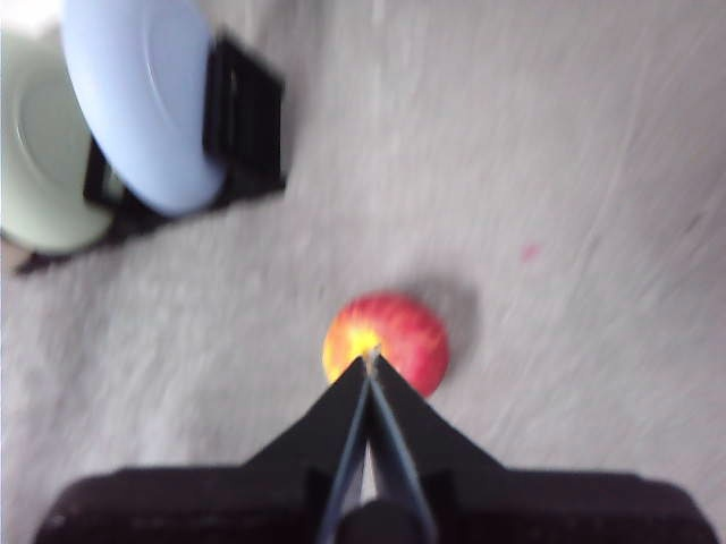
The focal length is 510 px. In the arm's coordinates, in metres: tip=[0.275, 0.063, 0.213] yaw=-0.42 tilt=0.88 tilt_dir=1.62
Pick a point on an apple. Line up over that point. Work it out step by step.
Apple: at (391, 338)
Going straight down, the gripper lands at: (536, 432)
Error right in the image ≈ -0.060 m
Error up in the image ≈ 0.048 m
Image right, in the arm's axes = (cos(yaw), sin(yaw)) = (cos(-0.42), sin(-0.42)) = (0.913, -0.408)
Image up, in the arm's axes = (-sin(yaw), cos(yaw)) = (0.408, 0.913)
Move = error right × image right + error up × image up = -0.060 × (0.913, -0.408) + 0.048 × (0.408, 0.913) = (-0.035, 0.068) m
Target = tip + move = (0.275, 0.063) + (-0.035, 0.068) = (0.240, 0.131) m
Length of the move = √((-0.035)² + 0.068²) = 0.076 m
Lined up to begin with (within 0.02 m)? 0.076 ≥ 0.02, so no
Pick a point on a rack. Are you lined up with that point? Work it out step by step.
Rack: at (244, 113)
Going straight down, the gripper lands at: (536, 432)
Error right in the image ≈ -0.194 m
Error up in the image ≈ 0.254 m
Image right, in the arm's axes = (cos(yaw), sin(yaw)) = (cos(-0.42), sin(-0.42)) = (0.913, -0.408)
Image up, in the arm's axes = (-sin(yaw), cos(yaw)) = (0.408, 0.913)
Move = error right × image right + error up × image up = -0.194 × (0.913, -0.408) + 0.254 × (0.408, 0.913) = (-0.073, 0.311) m
Target = tip + move = (0.275, 0.063) + (-0.073, 0.311) = (0.202, 0.374) m
Length of the move = √((-0.073)² + 0.311²) = 0.319 m
Lined up (within 0.02 m)? 0.319 ≥ 0.02, so no
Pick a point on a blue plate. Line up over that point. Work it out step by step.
Blue plate: at (142, 102)
Going straight down, the gripper lands at: (536, 432)
Error right in the image ≈ -0.186 m
Error up in the image ≈ 0.191 m
Image right, in the arm's axes = (cos(yaw), sin(yaw)) = (cos(-0.42), sin(-0.42)) = (0.913, -0.408)
Image up, in the arm's axes = (-sin(yaw), cos(yaw)) = (0.408, 0.913)
Move = error right × image right + error up × image up = -0.186 × (0.913, -0.408) + 0.191 × (0.408, 0.913) = (-0.092, 0.250) m
Target = tip + move = (0.275, 0.063) + (-0.092, 0.250) = (0.183, 0.313) m
Length of the move = √((-0.092)² + 0.250²) = 0.266 m
Lined up to begin with (within 0.02 m)? 0.266 ≥ 0.02, so no
